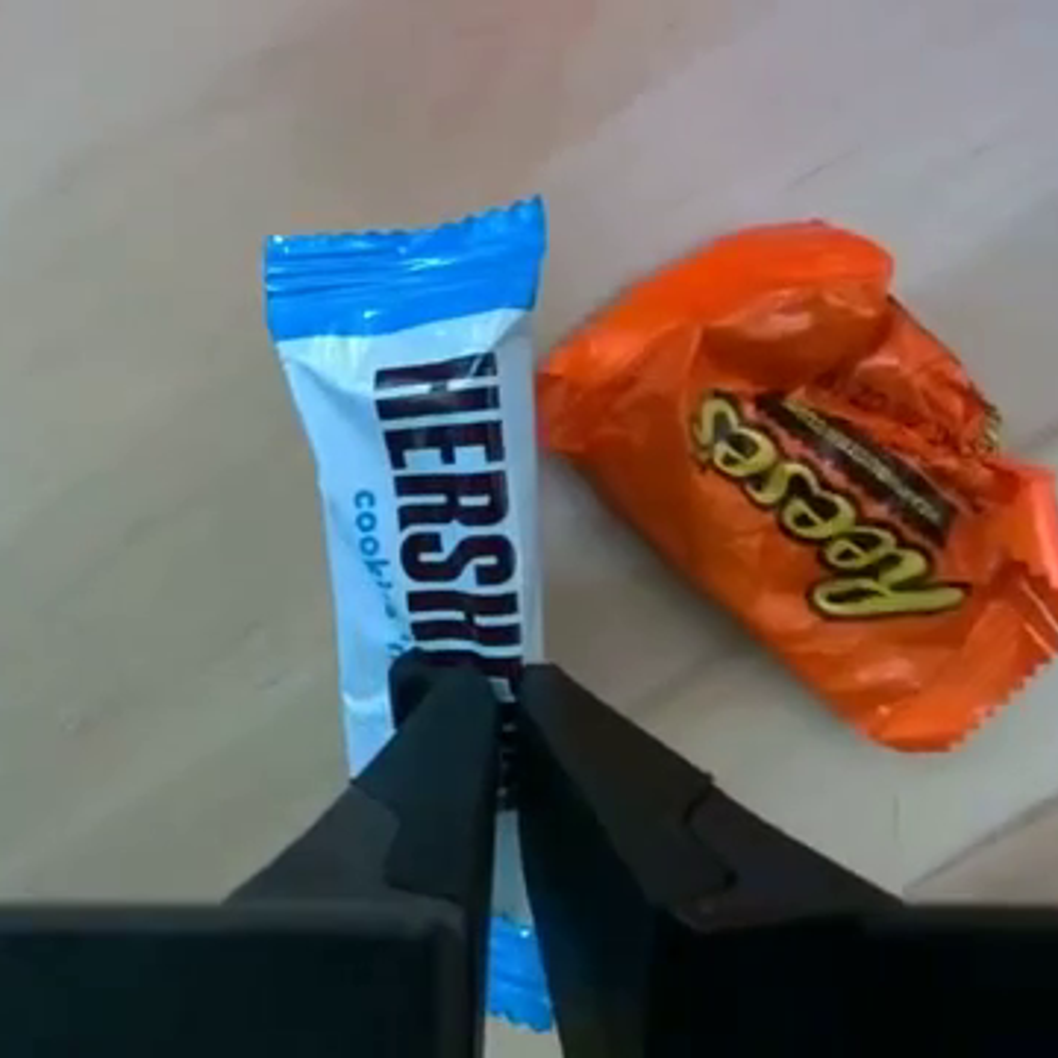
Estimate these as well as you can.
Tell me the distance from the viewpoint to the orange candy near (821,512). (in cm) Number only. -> 12.9
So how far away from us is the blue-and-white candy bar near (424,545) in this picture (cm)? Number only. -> 10.4
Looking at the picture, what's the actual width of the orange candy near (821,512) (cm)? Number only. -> 4.5
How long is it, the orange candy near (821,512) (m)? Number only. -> 0.078
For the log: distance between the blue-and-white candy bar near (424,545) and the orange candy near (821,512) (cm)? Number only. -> 6.0
